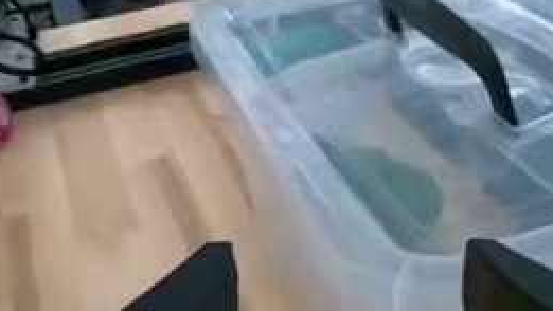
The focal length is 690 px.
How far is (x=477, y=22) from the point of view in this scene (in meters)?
0.334

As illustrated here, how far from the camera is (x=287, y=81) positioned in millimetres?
309

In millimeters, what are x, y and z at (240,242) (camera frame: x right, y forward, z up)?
(-24, 457, -57)

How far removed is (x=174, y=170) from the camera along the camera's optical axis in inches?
21.14

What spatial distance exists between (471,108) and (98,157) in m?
0.364

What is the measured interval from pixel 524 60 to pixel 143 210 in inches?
11.61

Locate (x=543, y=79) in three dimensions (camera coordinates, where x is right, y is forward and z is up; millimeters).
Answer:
(111, 284, 32)

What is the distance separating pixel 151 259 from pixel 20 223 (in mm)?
113

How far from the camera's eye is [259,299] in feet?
1.350

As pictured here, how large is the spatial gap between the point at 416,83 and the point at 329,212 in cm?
10.2

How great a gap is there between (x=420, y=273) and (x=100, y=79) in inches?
20.33

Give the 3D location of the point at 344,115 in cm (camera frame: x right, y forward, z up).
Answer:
(2.8, 28.0, 1.6)

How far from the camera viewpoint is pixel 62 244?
1.544 ft

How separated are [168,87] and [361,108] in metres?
0.395

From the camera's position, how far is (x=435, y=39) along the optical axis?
0.288m

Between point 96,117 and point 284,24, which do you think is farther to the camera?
point 96,117

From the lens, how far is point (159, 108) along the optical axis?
2.039ft

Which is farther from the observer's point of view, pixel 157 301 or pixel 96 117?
pixel 96 117

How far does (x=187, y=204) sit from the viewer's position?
1.635ft

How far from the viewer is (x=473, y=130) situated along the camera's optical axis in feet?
0.857

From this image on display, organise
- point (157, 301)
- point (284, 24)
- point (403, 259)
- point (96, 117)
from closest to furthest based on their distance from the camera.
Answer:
point (157, 301)
point (403, 259)
point (284, 24)
point (96, 117)

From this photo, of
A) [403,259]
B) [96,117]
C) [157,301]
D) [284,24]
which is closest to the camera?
[157,301]
